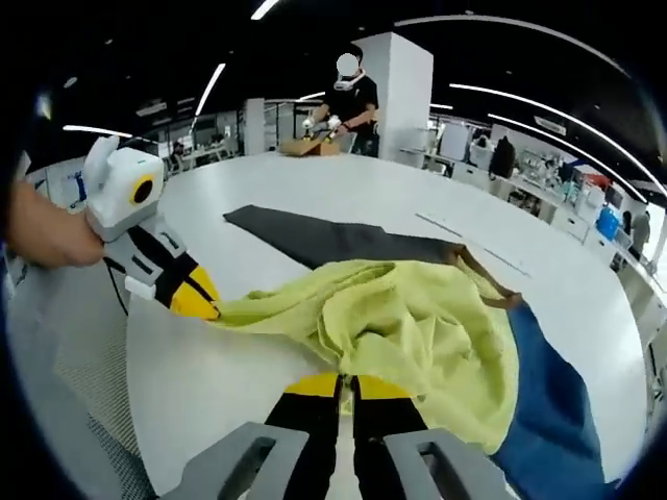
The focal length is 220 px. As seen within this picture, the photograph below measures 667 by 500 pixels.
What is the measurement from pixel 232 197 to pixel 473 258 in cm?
59.3

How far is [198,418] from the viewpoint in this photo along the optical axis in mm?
120

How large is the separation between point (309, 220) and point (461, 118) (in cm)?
658.9

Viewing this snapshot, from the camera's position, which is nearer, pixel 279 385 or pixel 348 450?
pixel 348 450

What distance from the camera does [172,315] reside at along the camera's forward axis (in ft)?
0.667

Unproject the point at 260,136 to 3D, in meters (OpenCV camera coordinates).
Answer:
(-2.191, -3.546, 4.830)

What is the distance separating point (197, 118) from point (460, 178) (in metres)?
5.911

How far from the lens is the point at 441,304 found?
0.204 metres

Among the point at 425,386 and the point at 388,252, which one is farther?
the point at 388,252

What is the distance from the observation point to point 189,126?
3658 mm

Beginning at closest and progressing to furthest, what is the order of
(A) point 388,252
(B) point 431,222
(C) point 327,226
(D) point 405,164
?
(A) point 388,252 < (C) point 327,226 < (B) point 431,222 < (D) point 405,164

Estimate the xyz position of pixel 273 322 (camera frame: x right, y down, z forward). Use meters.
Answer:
(-0.057, 0.044, 0.174)

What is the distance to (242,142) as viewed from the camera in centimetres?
469.8

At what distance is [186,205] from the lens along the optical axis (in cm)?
51.7

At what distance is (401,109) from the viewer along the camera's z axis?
2275 mm

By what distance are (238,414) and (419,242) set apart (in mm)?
319

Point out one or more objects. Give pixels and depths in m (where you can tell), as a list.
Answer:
- person (348, 99)
- crumpled yellow-green garment (405, 329): 0.159 m
- blue cloth (546, 400)
- dark grey template strip (324, 240): 0.343 m

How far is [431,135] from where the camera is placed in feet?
6.869
